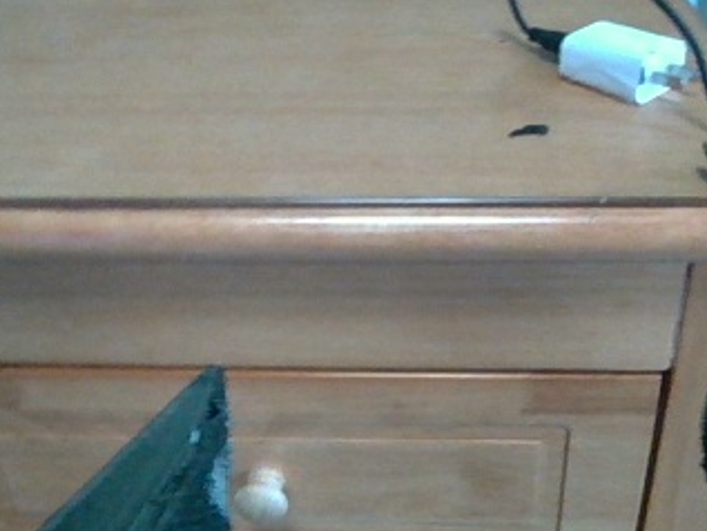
Find the distance between the point at (328, 177) and the point at (241, 190).
A: 0.018 metres
B: 0.147 metres
C: 0.036 metres
D: 0.072 metres
C
Find the distance between the point at (525, 181) and the point at (117, 516).
A: 1.340 metres
B: 0.139 metres
C: 0.295 metres
D: 0.629 metres
C
Find the distance between the point at (380, 273) and the point at (411, 32).
A: 0.038 metres
B: 0.082 metres
C: 0.391 metres
D: 0.180 metres
D
Please tell me the depth of the point at (380, 273) as seen from the camera.
A: 0.630 metres
B: 0.219 metres
C: 0.129 metres
D: 0.372 metres
D
Which is the more faraway one, the point at (525, 181) or the point at (117, 516)?
A: the point at (525, 181)
B: the point at (117, 516)
A
